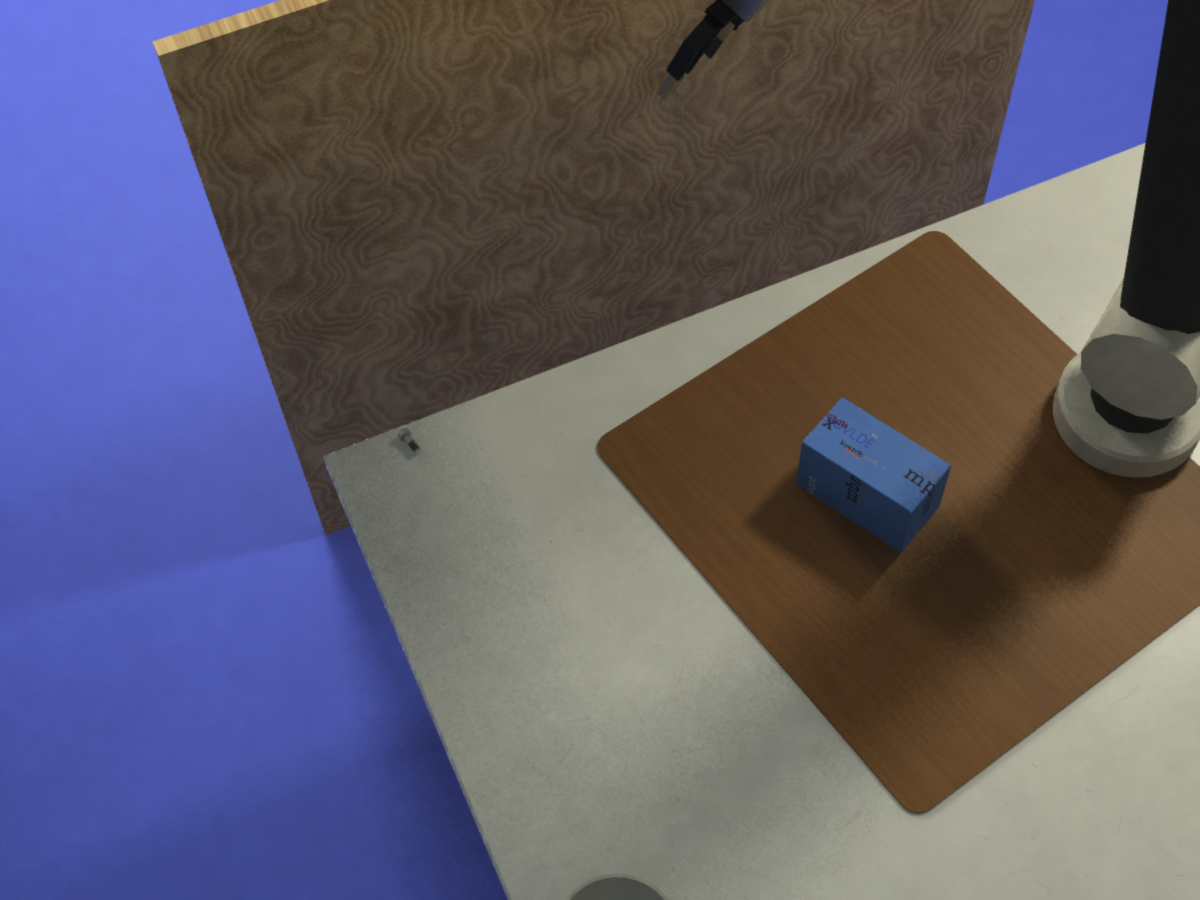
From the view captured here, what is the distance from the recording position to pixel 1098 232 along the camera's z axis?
5.681 feet

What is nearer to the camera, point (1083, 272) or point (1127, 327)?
point (1127, 327)

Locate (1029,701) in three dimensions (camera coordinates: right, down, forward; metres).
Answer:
(0.375, 0.219, 1.457)

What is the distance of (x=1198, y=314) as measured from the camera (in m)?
1.41

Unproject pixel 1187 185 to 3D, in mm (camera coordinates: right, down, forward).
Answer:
(454, -204, 1290)

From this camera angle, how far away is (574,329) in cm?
212.7

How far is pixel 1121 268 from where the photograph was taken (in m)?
1.71

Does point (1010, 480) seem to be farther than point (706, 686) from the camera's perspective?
Yes

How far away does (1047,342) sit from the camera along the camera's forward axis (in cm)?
165.7

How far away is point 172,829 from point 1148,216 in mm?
1367

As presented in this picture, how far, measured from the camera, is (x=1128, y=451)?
1.55 m

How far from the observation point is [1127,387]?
58.33 inches

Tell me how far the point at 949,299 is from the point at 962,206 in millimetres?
635

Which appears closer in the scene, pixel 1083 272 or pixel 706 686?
pixel 706 686

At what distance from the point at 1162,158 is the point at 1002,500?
392mm

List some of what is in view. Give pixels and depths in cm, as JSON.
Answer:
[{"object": "box", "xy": [872, 474], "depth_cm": 149.6}]

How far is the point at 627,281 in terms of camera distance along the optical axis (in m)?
2.09

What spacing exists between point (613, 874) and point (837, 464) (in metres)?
0.41
